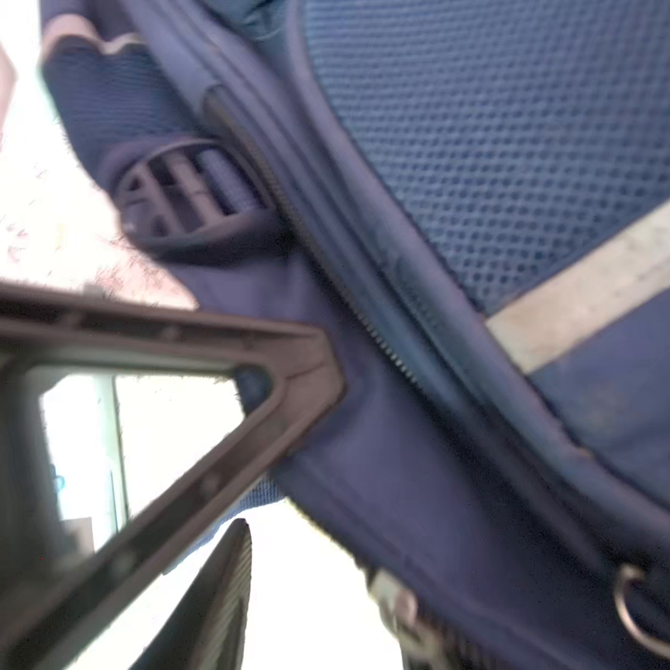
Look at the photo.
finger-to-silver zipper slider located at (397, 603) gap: 2.9 centimetres
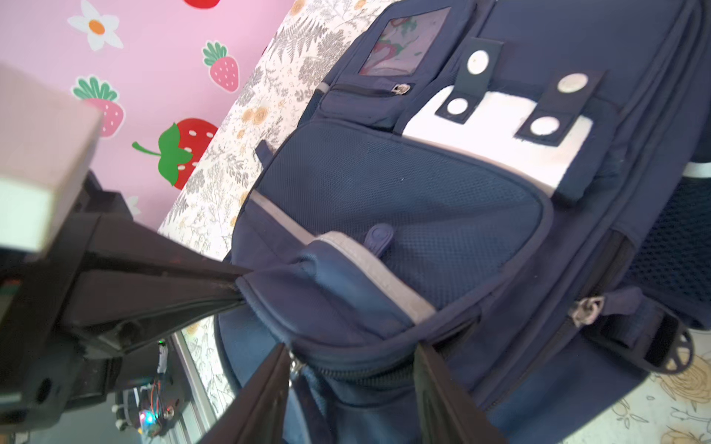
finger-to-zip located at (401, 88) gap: 21.3 centimetres
